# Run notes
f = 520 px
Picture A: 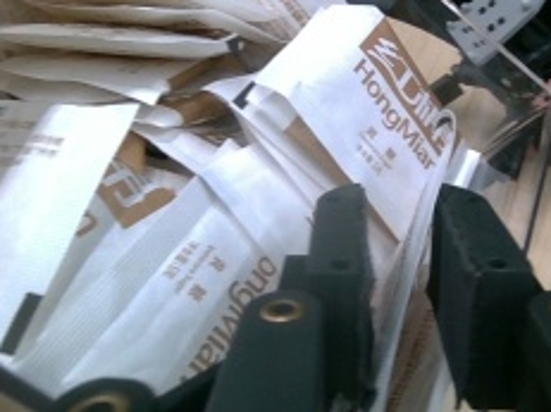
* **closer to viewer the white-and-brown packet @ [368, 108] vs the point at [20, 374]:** the point at [20, 374]
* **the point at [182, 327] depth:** 10 centimeters
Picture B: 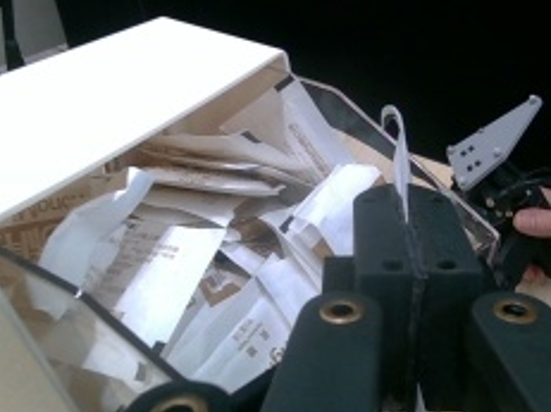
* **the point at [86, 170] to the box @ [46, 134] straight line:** 2 centimeters
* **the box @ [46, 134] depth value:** 16 centimeters
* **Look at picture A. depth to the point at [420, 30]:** 15 centimeters
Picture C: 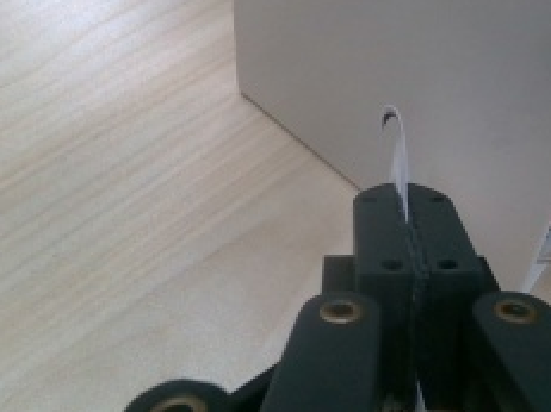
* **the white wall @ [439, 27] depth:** 11 centimeters
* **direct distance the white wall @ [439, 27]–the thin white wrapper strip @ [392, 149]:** 5 centimeters
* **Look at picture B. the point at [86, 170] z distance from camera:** 15 centimeters
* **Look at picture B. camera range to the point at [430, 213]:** 10 centimeters
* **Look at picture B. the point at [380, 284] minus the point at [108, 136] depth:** -8 centimeters
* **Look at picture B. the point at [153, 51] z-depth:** 21 centimeters
